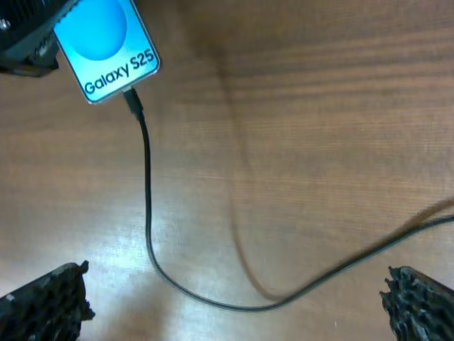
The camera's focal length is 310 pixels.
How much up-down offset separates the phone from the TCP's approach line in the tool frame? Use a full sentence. From the hand camera's perspective, the phone is offset from the gripper centerline by 5.8 centimeters up.
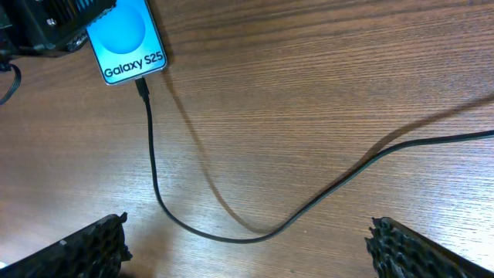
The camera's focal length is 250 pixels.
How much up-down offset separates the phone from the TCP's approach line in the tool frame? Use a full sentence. From the hand camera's perspective, the phone is offset from the gripper centerline by 5.9 centimeters up.
